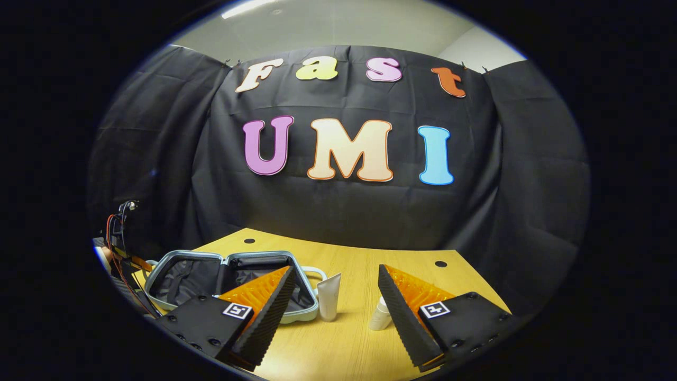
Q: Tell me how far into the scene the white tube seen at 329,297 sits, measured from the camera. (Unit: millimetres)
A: 276 millimetres
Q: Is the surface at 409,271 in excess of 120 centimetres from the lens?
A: nope
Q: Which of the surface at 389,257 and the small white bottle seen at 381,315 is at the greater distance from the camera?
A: the surface at 389,257
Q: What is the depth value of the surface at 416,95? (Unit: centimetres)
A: 64.8 centimetres
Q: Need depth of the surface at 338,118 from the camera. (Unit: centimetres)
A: 71.6 centimetres
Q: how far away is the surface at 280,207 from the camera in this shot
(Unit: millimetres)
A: 773 millimetres
